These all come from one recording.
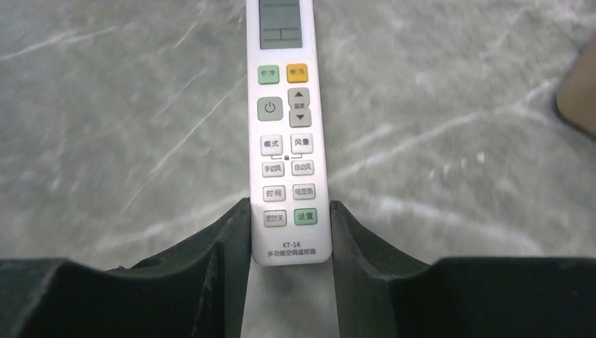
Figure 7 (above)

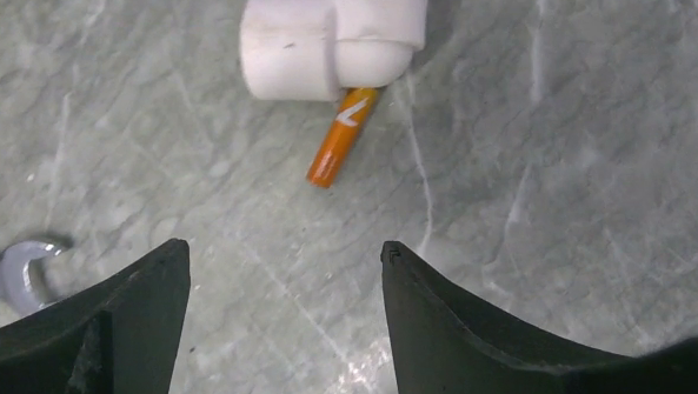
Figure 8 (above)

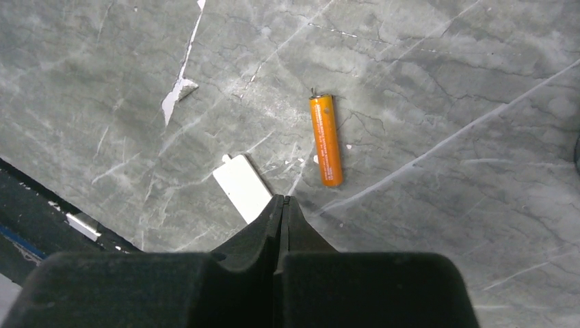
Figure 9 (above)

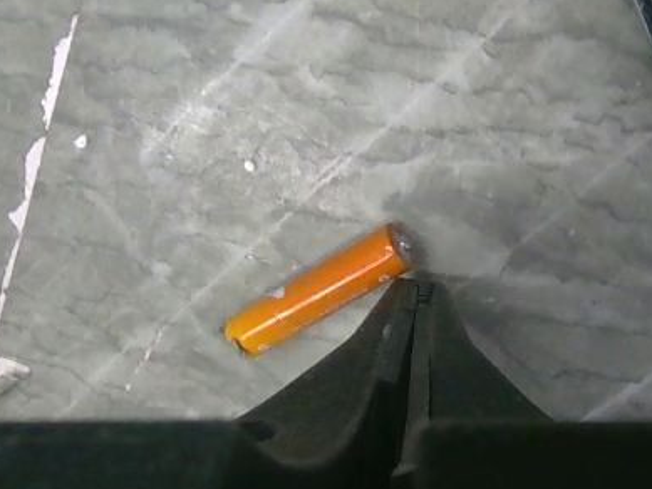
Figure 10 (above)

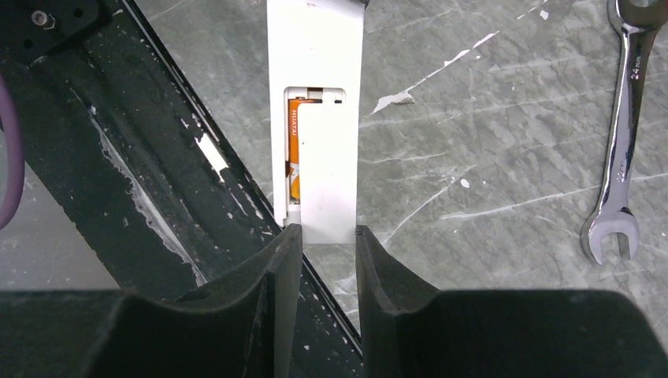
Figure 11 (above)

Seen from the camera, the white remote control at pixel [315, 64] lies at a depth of 12.8 centimetres.
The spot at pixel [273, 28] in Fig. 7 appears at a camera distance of 15.8 centimetres.
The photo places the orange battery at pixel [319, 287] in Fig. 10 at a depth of 15.3 centimetres.
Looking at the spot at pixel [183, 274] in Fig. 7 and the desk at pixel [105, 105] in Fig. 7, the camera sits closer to the spot at pixel [183, 274] in Fig. 7.
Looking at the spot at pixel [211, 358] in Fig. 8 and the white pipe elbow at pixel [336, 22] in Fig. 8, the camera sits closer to the white pipe elbow at pixel [336, 22] in Fig. 8.
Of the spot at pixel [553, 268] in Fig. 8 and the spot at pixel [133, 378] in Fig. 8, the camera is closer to the spot at pixel [133, 378] in Fig. 8.
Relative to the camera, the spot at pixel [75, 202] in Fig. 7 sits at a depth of 17.8 centimetres.
